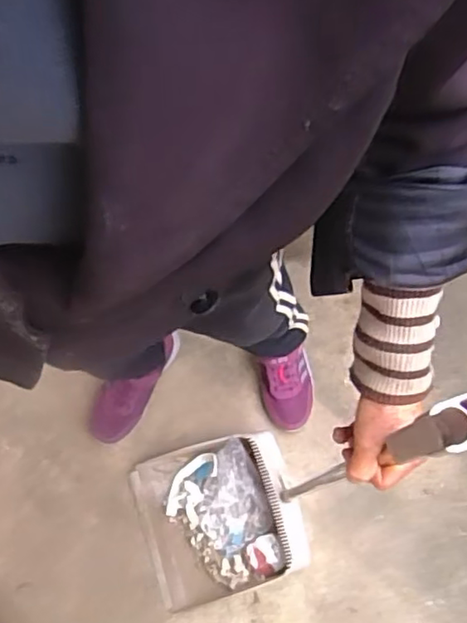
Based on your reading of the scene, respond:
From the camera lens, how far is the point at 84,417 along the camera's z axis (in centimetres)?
109.4

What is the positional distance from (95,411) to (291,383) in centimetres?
35.3

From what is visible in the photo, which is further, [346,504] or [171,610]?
[346,504]

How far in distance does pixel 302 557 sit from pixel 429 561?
245 millimetres

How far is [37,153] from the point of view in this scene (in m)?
0.208

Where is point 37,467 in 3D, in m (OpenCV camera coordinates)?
(-0.346, 0.277, 1.065)

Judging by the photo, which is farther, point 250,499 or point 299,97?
point 250,499

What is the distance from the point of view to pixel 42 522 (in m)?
1.025

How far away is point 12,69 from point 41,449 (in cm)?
100.3

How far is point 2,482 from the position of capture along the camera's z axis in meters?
1.056

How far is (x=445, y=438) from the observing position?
33.8 cm

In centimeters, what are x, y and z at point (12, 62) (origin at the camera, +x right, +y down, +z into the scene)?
(-5.5, -6.0, 16.4)

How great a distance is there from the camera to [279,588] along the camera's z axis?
1007 mm

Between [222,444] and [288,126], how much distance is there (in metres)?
0.892

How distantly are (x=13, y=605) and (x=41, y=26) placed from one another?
101.6 cm

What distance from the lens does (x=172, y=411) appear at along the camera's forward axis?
112.4 centimetres

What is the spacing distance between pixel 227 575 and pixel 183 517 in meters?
0.122

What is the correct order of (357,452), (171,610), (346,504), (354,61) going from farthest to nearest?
(346,504)
(171,610)
(357,452)
(354,61)

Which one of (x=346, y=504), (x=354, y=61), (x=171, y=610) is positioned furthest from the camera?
(x=346, y=504)

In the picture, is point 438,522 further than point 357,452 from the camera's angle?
Yes

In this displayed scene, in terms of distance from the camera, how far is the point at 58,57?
0.173 meters

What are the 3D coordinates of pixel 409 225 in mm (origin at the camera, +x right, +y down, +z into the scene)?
(110, -52, 398)

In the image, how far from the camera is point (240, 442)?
1.033m
